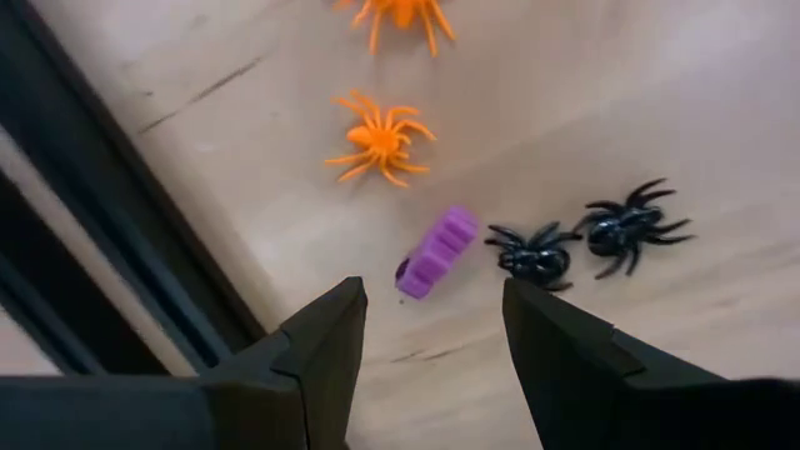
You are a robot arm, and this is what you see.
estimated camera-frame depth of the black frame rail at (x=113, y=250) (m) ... 0.130
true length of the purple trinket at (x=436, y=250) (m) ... 0.035
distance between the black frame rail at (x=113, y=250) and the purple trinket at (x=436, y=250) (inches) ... 4.1
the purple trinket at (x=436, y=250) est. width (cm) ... 1.3
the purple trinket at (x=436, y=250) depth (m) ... 0.127
